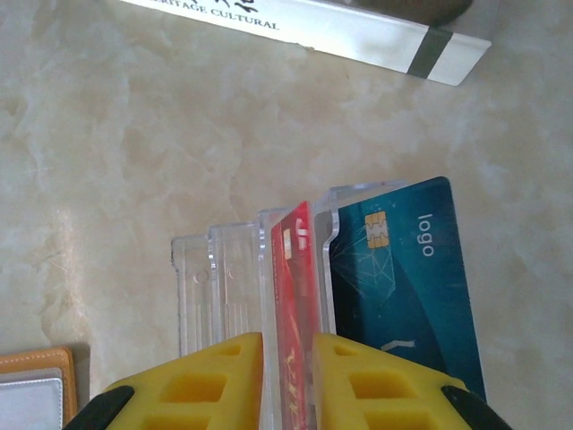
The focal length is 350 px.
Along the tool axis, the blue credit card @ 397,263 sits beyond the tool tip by 0.7 in.
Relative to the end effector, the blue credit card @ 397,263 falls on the right.
